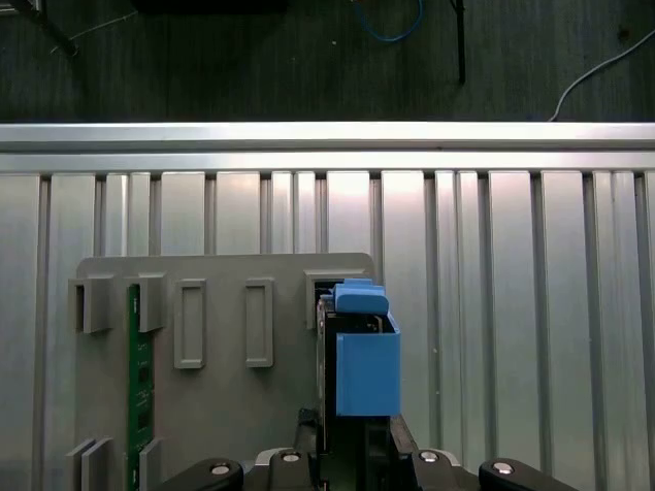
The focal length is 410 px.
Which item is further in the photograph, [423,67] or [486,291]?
[423,67]

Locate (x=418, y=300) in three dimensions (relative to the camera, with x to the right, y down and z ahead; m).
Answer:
(0.065, 0.039, 0.291)

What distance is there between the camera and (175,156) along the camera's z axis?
0.951 ft

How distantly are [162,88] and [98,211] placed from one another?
3.240 feet

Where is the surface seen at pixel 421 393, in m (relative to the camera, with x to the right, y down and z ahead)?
(0.066, 0.105, 0.286)

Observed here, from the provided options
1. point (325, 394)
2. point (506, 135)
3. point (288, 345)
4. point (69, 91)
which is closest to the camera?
point (325, 394)

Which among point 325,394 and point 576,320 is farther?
point 576,320

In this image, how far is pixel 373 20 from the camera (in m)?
1.159

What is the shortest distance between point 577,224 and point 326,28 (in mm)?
1061

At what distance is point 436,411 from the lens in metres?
0.287

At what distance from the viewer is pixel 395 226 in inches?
11.57

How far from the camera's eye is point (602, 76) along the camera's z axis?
3.834 feet

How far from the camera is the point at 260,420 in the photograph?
0.895ft

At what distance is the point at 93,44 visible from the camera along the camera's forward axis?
114.1cm

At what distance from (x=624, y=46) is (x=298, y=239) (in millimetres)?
1379

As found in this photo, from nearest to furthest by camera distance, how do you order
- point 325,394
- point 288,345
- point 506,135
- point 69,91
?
point 325,394 → point 288,345 → point 506,135 → point 69,91

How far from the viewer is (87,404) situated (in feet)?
0.890

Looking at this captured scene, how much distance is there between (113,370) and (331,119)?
0.980 m

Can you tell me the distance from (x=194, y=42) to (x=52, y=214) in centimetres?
103.5

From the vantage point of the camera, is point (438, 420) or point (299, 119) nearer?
point (438, 420)

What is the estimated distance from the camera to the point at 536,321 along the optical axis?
29.4 centimetres

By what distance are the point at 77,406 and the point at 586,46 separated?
145.9 centimetres

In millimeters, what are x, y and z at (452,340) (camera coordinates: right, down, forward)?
(89, 68, 290)
